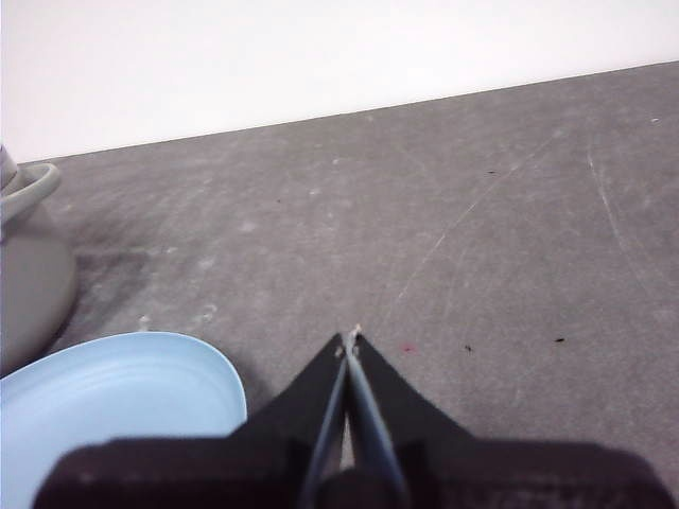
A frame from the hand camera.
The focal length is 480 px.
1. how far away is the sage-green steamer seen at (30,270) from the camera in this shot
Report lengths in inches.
13.0 inches
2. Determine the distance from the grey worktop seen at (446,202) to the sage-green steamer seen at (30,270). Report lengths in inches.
13.2 inches
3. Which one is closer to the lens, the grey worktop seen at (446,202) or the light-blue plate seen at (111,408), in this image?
The light-blue plate
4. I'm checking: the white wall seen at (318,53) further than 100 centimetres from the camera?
No
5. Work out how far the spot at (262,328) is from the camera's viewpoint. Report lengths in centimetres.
34.0 centimetres
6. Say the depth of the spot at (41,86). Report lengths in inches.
29.2 inches
